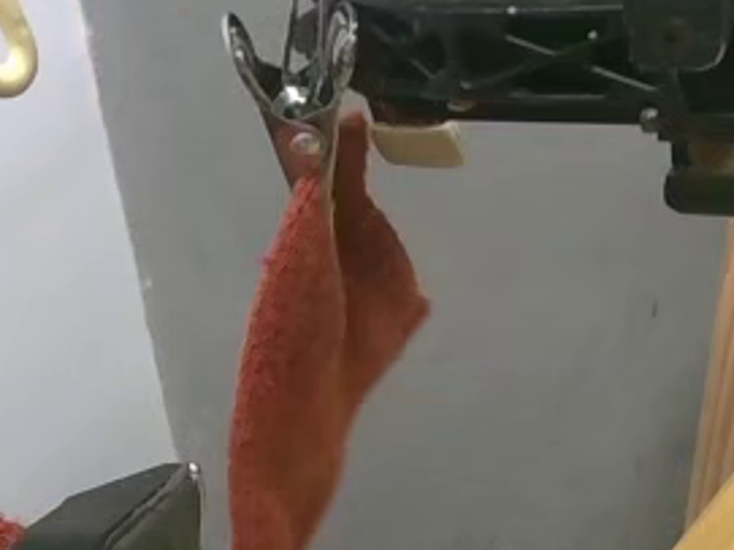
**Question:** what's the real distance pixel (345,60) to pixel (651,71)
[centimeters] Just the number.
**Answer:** 5

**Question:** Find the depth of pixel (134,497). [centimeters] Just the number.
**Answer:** 9

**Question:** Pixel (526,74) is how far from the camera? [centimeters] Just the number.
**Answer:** 17

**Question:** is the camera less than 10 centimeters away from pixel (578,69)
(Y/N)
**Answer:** N

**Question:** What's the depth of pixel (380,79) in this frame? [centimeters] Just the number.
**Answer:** 18

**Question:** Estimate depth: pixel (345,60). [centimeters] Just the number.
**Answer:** 16

